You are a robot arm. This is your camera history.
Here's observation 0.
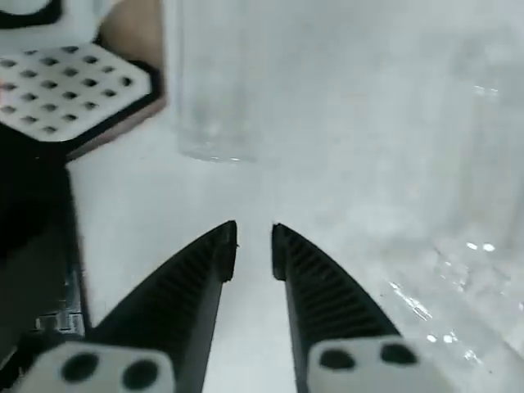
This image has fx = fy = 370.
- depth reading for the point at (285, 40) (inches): 8.1
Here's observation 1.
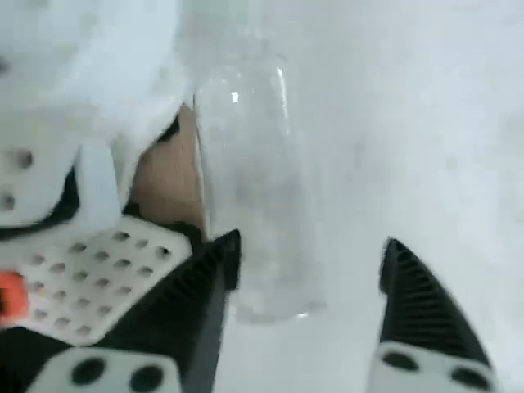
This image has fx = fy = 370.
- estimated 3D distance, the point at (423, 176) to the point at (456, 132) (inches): 1.0
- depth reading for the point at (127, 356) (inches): 2.9
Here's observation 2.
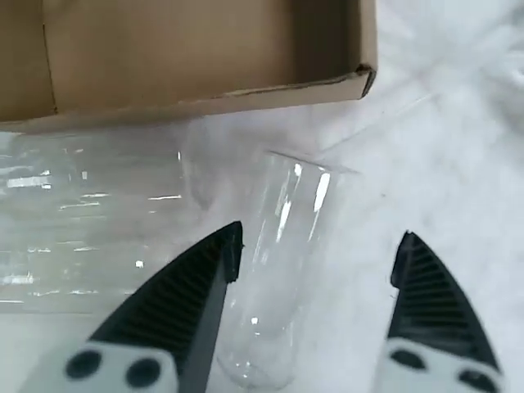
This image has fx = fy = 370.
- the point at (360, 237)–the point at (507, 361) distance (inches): 3.4
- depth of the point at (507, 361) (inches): 6.6
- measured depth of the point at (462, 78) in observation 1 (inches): 6.6
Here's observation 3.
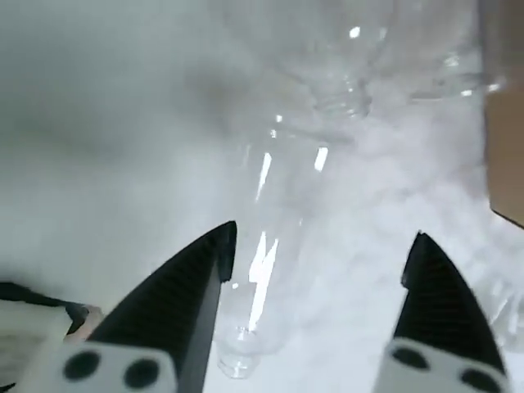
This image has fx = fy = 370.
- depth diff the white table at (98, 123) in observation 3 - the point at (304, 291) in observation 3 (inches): -1.6
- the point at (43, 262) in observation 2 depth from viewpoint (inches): 8.3
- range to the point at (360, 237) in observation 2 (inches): 7.0
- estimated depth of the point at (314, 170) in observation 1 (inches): 6.7
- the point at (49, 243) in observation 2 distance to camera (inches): 8.3
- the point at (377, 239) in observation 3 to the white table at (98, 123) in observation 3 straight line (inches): 5.6
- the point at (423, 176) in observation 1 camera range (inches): 6.6
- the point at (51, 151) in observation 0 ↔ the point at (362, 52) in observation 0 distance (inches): 7.1
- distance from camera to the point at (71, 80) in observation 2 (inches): 7.8
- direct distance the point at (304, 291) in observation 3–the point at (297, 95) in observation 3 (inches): 3.9
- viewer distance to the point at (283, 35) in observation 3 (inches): 6.1
